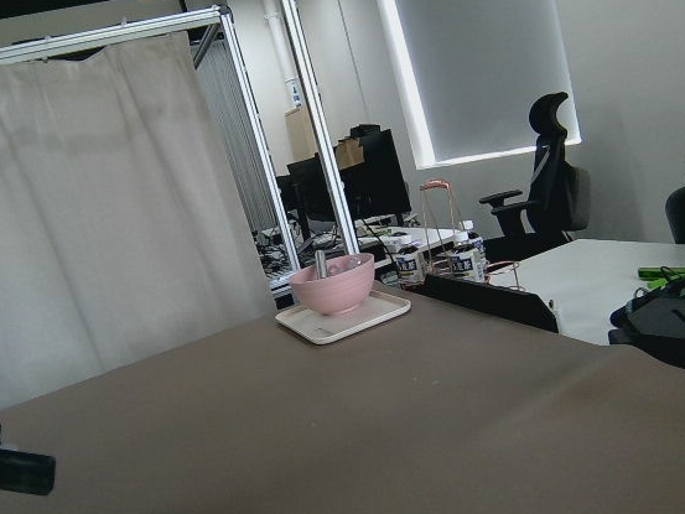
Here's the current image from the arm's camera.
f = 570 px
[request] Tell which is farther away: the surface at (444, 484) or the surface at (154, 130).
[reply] The surface at (154, 130), it's more distant.
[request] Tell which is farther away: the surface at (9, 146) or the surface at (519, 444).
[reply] The surface at (9, 146), it's more distant.
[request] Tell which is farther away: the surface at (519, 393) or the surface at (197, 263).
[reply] The surface at (197, 263), it's more distant.
